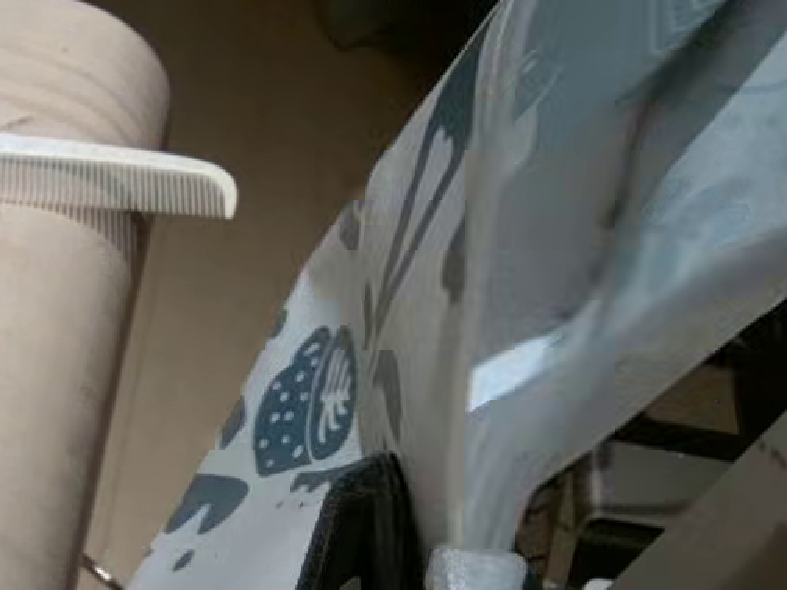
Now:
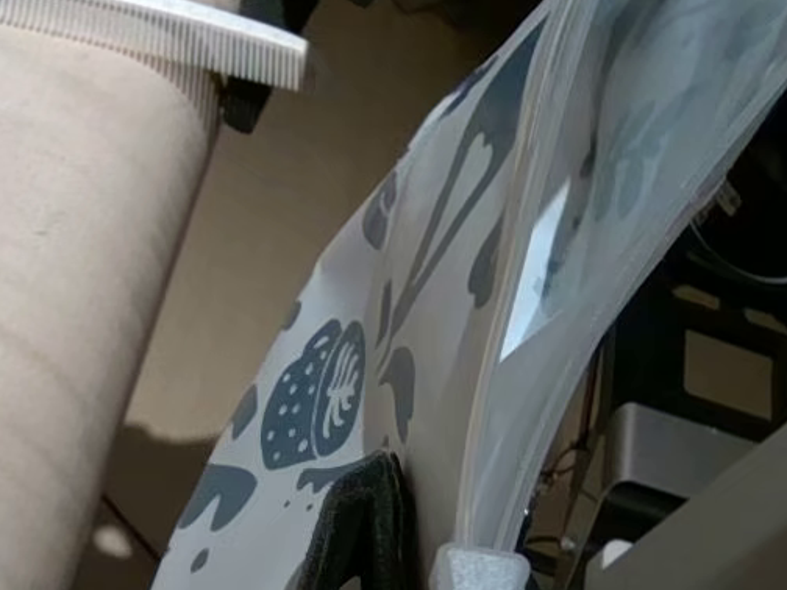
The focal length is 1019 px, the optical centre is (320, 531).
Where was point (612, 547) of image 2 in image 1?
[592, 586]
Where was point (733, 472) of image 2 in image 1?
[696, 508]
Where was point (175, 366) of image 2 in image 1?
[156, 431]
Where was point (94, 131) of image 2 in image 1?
[12, 291]
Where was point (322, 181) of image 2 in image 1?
[279, 228]
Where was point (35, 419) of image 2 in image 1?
out of view
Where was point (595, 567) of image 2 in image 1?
out of view
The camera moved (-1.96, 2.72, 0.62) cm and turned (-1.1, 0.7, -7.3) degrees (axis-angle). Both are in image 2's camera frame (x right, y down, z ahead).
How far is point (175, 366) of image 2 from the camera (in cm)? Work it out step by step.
Same point in image 1: (156, 431)
Lens distortion: small
With the camera's turn undone = (156, 431) rotated by (1.1, -0.7, 7.3) degrees = (158, 390)
Shift in y = 390 - 366 = 24 px
Pixels from centre = 390 - 531 = -141 px
Depth = (focal length × move down - pixels from centre × move ahead) / shift = (1019 × 2.72 - (-141) × 0.62) / 24 = (2771.68 - (-87.42)) / 24 = 2859.1 / 24 = 119.1 cm
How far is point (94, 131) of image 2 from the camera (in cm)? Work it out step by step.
Same point in image 1: (12, 291)
Lens distortion: small
With the camera's turn undone = (12, 291) rotated by (1.1, -0.7, 7.3) degrees = (31, 231)
Shift in y = 231 - 131 = 100 px
Pixels from centre = 231 - 531 = -300 px
Depth = (focal length × move down - pixels from centre × move ahead) / shift = (1019 × 2.72 - (-300) × 0.62) / 100 = (2771.68 - (-186)) / 100 = 2957.68 / 100 = 29.6 cm
